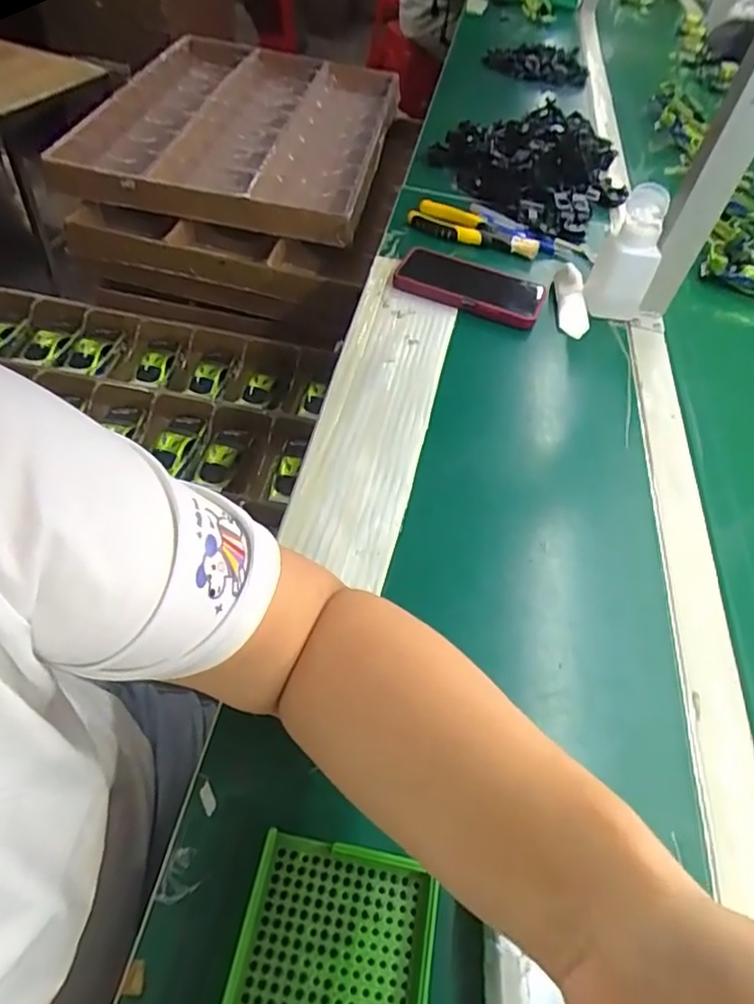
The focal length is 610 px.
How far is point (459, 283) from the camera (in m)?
0.687
